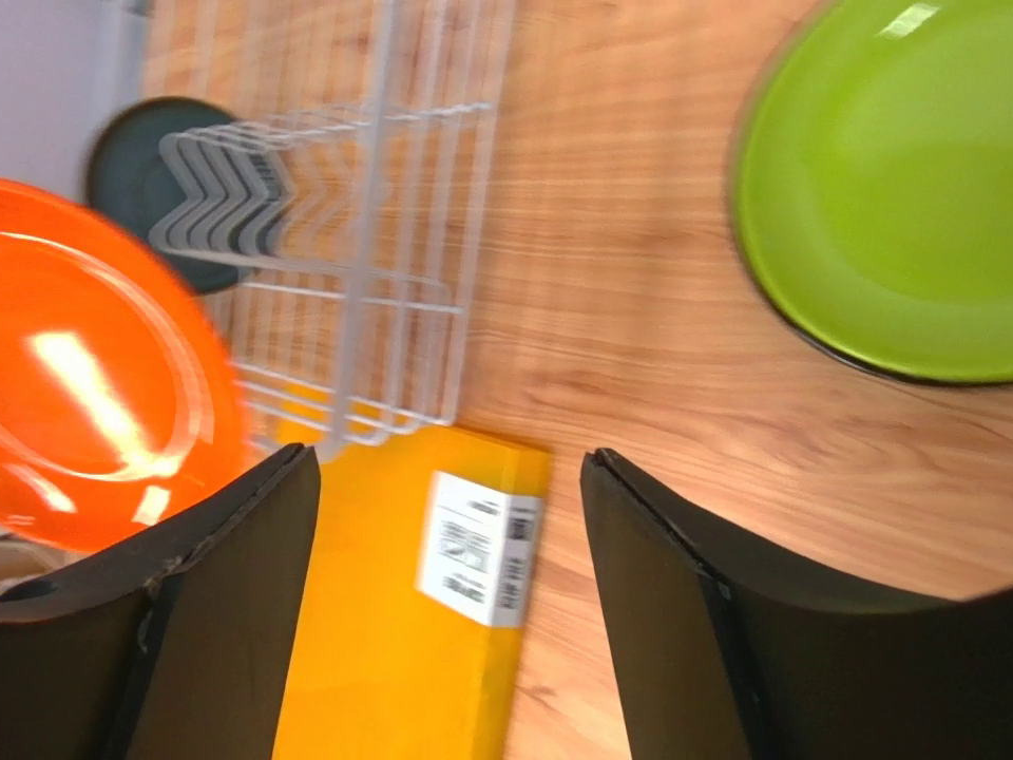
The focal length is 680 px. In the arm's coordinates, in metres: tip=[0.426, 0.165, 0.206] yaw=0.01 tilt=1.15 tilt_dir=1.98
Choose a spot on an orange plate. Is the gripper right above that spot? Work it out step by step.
Orange plate: pixel (80, 434)
Spot straight below the gripper: (740, 453)
Gap right in the image ≈ -0.176 m
Gap up in the image ≈ 0.009 m
Image right, in the arm's axes = (cos(yaw), sin(yaw)) = (cos(0.01), sin(0.01)) = (1.000, 0.010)
Image up, in the arm's axes = (-sin(yaw), cos(yaw)) = (-0.010, 1.000)
Move = gap right × image right + gap up × image up = -0.176 × (1.000, 0.010) + 0.009 × (-0.010, 1.000) = (-0.176, 0.007) m
New position = tip + move = (0.426, 0.165) + (-0.176, 0.007) = (0.250, 0.172) m
Distance to move = √((-0.176)² + 0.007²) = 0.176 m
Lined up (within 0.02 m)? 0.176 ≥ 0.02, so no
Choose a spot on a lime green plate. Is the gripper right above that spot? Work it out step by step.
Lime green plate: pixel (934, 198)
Spot straight below the gripper: (740, 453)
Gap right in the image ≈ 0.077 m
Gap up in the image ≈ 0.089 m
Image right, in the arm's axes = (cos(yaw), sin(yaw)) = (cos(0.01), sin(0.01)) = (1.000, 0.010)
Image up, in the arm's axes = (-sin(yaw), cos(yaw)) = (-0.010, 1.000)
Move = gap right × image right + gap up × image up = 0.077 × (1.000, 0.010) + 0.089 × (-0.010, 1.000) = (0.076, 0.090) m
New position = tip + move = (0.426, 0.165) + (0.076, 0.090) = (0.502, 0.255) m
Distance to move = √(0.076² + 0.090²) = 0.118 m
Lined up (within 0.02 m)? 0.118 ≥ 0.02, so no
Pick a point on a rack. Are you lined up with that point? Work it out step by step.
Rack: pixel (333, 183)
Spot straight below the gripper: (740, 453)
Gap right in the image ≈ -0.269 m
Gap up in the image ≈ 0.195 m
Image right, in the arm's axes = (cos(yaw), sin(yaw)) = (cos(0.01), sin(0.01)) = (1.000, 0.010)
Image up, in the arm's axes = (-sin(yaw), cos(yaw)) = (-0.010, 1.000)
Move = gap right × image right + gap up × image up = -0.269 × (1.000, 0.010) + 0.195 × (-0.010, 1.000) = (-0.271, 0.192) m
New position = tip + move = (0.426, 0.165) + (-0.271, 0.192) = (0.155, 0.357) m
Distance to move = √((-0.271)² + 0.192²) = 0.332 m
Lined up (within 0.02 m)? 0.332 ≥ 0.02, so no
